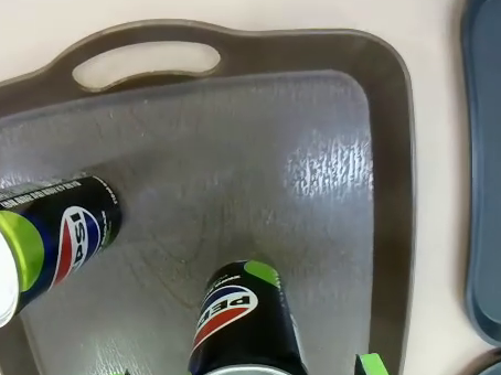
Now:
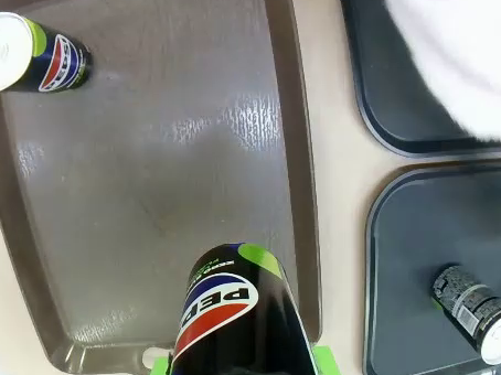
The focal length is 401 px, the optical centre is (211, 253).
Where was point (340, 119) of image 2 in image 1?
[440, 302]
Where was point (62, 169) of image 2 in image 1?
[83, 335]
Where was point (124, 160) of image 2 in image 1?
[163, 338]
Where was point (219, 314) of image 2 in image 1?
moved
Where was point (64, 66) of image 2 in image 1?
[78, 257]
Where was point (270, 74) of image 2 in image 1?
[366, 246]
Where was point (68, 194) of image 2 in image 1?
[92, 363]
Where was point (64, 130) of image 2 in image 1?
[84, 292]
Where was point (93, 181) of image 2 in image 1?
[123, 355]
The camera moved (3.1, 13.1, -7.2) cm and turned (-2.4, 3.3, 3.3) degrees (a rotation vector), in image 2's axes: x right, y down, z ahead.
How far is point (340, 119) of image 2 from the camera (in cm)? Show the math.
Match in image 1: (440, 302)
Lens distortion: too large to triangulate
Depth ≈ 32.4 cm
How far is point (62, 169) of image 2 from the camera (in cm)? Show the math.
Match in image 1: (83, 335)
Lens distortion: too large to triangulate
Depth ≈ 34.4 cm
